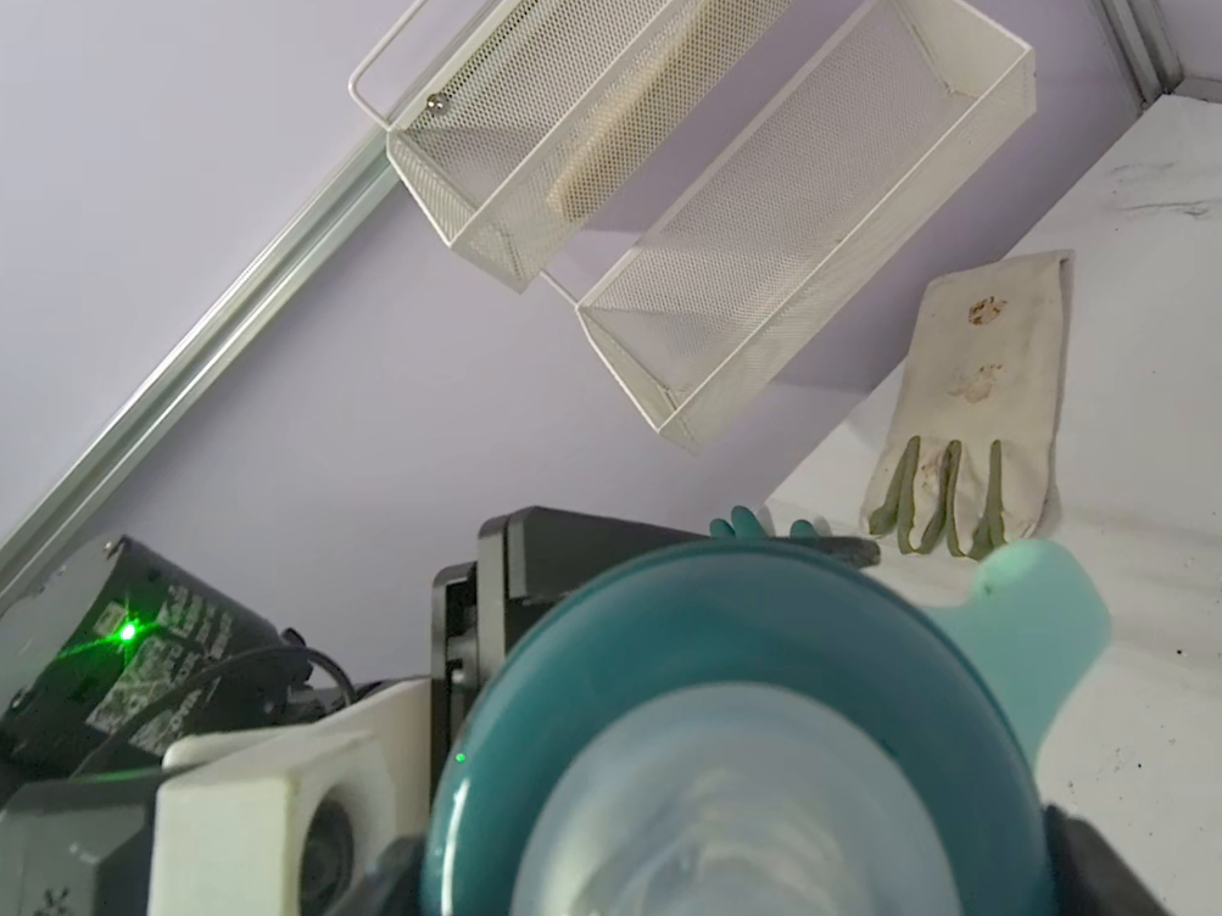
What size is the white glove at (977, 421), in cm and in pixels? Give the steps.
Actual size ~ 23.8 cm
Edge pixels: (941, 545), (1026, 256)
Apparent size = sqrt((1026 - 941)**2 + (545 - 256)**2) = 301 px
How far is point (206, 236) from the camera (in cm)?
54.1
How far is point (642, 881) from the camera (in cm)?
7.2
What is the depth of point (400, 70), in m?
0.530
